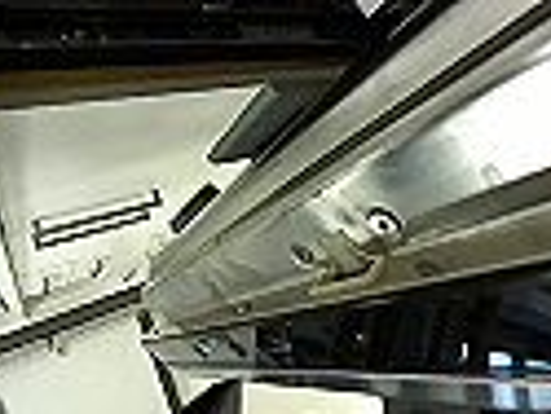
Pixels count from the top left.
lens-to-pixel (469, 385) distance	186 millimeters
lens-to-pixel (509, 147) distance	158 millimeters
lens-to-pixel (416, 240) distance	198 millimeters
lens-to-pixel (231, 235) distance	299 millimeters
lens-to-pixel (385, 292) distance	209 millimeters
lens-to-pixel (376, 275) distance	210 millimeters
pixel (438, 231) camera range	191 millimeters
